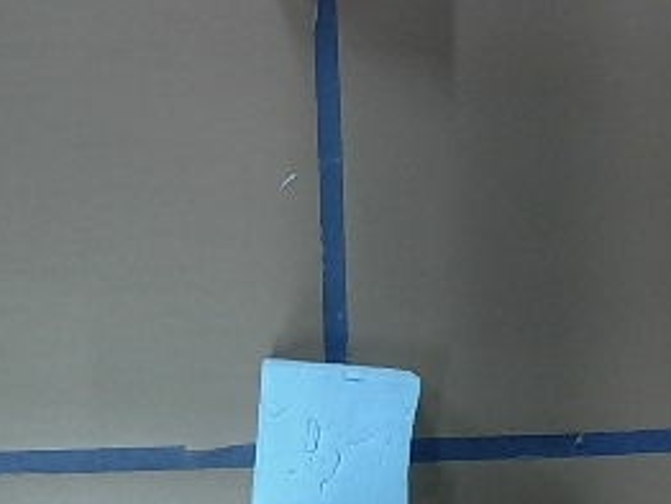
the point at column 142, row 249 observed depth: 19.6 inches
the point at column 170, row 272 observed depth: 19.6 inches
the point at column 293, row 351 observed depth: 19.6 inches
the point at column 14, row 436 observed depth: 19.5 inches
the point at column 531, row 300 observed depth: 19.7 inches
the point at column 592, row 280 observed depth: 19.7 inches
